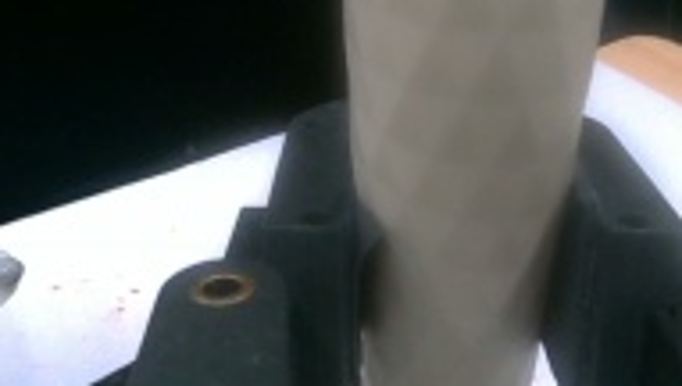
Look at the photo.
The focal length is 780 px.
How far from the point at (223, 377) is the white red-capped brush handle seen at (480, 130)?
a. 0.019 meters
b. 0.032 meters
b.

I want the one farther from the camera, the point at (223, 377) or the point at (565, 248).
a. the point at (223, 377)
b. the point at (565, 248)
b.

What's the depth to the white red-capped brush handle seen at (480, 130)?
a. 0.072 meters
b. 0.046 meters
a.

